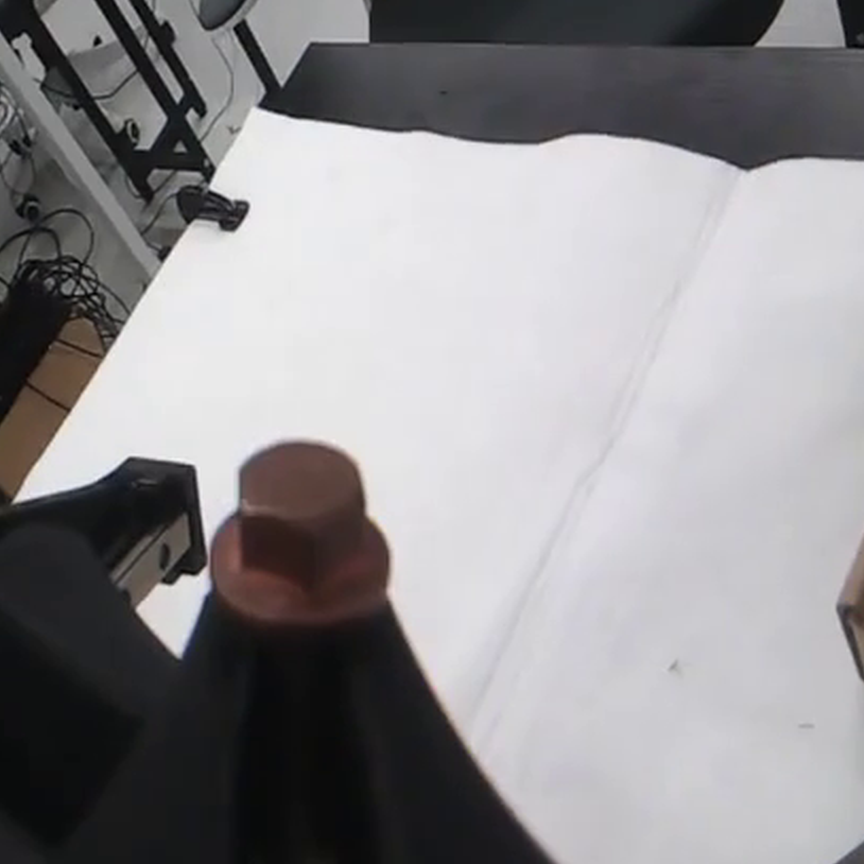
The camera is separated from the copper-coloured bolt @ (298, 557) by 4 inches.
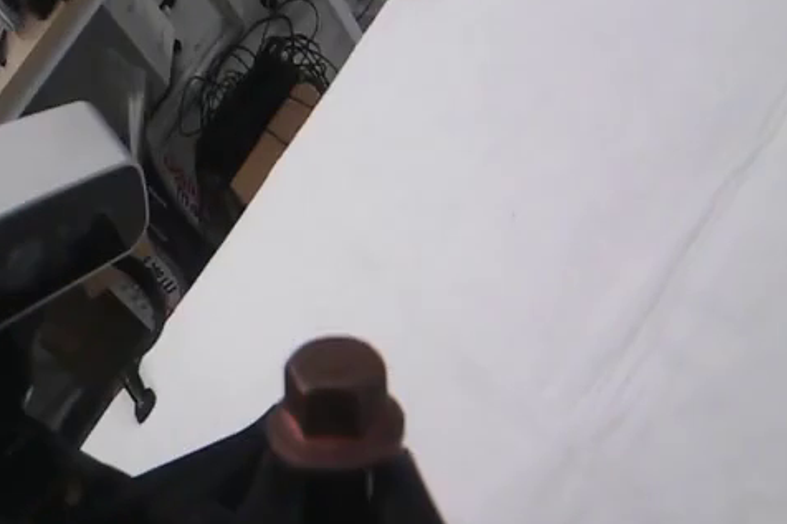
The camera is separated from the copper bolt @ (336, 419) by 4 inches.
